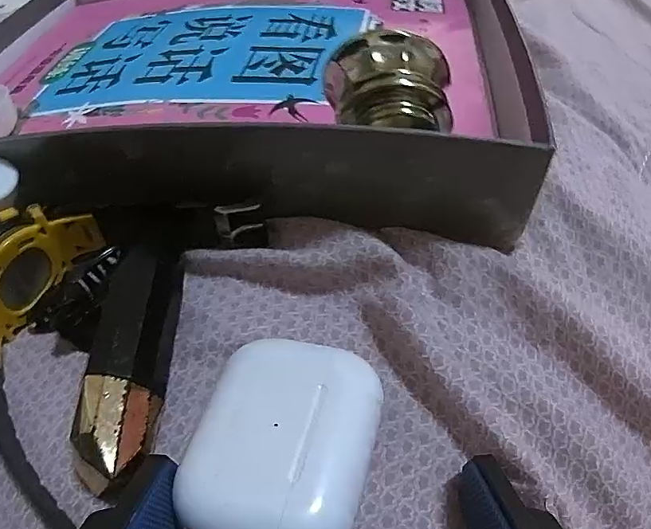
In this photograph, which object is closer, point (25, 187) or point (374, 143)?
point (374, 143)

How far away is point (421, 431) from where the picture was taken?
0.393 ft

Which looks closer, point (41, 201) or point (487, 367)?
point (487, 367)

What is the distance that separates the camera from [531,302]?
13.4 centimetres

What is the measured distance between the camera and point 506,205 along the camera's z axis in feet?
0.47

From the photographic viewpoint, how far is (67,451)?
11.3cm

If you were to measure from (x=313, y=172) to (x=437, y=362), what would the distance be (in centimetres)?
6.5

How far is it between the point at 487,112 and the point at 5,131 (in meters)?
0.22

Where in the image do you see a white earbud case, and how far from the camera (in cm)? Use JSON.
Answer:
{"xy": [283, 453], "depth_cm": 10.0}

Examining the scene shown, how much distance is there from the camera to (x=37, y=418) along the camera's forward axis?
12.0cm

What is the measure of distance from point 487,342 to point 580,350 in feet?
0.09

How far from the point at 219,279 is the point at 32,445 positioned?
0.252 ft

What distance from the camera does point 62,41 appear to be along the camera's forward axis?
27.1cm

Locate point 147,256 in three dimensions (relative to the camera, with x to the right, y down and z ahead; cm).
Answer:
(-5.4, -0.4, 14.4)

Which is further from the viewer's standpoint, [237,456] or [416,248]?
[416,248]

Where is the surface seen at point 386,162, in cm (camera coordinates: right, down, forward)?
(1.7, -2.9, 13.7)

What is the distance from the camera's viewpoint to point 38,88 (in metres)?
0.23

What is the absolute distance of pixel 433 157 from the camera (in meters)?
0.13
